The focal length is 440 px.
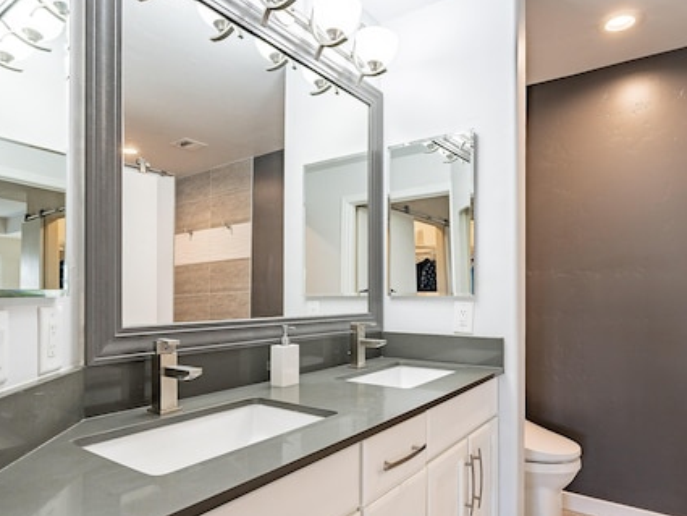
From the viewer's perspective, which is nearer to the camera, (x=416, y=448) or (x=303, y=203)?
(x=416, y=448)

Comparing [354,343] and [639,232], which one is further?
[639,232]

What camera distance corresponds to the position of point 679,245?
82.7 inches

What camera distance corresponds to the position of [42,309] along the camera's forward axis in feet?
2.93

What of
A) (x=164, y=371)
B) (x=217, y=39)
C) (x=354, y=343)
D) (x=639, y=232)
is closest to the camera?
(x=164, y=371)

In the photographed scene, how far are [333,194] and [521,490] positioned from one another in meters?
1.45

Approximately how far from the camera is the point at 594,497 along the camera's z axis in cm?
222

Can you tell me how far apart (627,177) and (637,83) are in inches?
19.7

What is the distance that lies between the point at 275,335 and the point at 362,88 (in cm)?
119

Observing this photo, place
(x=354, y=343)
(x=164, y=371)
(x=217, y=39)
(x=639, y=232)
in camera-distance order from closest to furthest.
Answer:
(x=164, y=371)
(x=217, y=39)
(x=354, y=343)
(x=639, y=232)

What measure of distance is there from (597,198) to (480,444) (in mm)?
1574

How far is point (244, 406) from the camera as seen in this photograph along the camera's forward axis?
1.23m

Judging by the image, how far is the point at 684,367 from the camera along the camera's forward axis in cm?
204

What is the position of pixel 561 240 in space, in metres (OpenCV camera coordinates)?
(1.24, -0.10, 2.44)

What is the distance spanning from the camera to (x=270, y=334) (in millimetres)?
1528

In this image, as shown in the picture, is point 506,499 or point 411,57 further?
point 411,57

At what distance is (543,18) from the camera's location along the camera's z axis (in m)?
2.07

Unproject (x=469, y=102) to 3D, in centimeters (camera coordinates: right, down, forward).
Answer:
(54, -65, 189)

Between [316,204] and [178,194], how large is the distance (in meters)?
0.66

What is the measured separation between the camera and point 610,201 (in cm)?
231

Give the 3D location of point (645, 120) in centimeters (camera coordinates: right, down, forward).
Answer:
(158, -71, 226)

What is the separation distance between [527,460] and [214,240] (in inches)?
64.9

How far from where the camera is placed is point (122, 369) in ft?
3.64
